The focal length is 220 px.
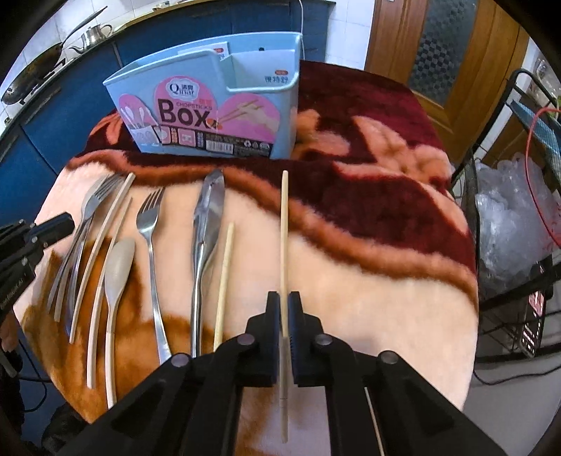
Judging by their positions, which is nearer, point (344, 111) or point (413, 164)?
point (413, 164)

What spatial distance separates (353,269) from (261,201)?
8.2 cm

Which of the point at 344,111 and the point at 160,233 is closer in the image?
the point at 160,233

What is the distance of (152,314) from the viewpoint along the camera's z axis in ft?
0.405

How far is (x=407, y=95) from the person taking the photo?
25.9cm

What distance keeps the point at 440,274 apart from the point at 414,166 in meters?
0.122

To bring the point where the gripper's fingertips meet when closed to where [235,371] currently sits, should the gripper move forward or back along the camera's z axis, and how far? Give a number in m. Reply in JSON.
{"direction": "back", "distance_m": 0.071}

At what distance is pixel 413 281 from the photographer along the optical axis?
0.130m

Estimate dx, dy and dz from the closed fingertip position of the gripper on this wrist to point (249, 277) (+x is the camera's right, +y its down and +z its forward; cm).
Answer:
(-2.1, -1.5, 0.5)

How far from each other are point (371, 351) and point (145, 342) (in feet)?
0.485

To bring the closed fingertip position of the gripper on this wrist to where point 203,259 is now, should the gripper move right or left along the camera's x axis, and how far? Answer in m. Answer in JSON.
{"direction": "left", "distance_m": 0.052}

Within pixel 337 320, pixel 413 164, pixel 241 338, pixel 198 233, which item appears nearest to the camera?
pixel 241 338

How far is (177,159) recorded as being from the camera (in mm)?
186

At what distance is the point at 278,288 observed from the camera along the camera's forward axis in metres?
0.131

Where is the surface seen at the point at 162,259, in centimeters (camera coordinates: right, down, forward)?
(-8.7, 1.1, 14.1)

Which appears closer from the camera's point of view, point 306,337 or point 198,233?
point 306,337

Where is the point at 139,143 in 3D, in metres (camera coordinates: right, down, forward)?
(-0.164, -0.117, 0.190)

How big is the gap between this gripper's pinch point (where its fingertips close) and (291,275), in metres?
0.018

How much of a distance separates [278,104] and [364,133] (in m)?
0.113

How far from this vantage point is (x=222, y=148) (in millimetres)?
177

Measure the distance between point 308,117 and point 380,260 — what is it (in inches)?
6.81

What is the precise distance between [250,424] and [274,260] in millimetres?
108

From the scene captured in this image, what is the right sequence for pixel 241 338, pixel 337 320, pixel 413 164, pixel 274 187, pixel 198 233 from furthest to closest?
pixel 413 164
pixel 274 187
pixel 198 233
pixel 337 320
pixel 241 338

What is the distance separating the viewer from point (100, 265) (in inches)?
5.41

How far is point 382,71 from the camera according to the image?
84.5cm

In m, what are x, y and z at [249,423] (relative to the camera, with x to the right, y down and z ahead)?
(-0.019, 0.107, 0.094)

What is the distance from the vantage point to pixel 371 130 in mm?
198
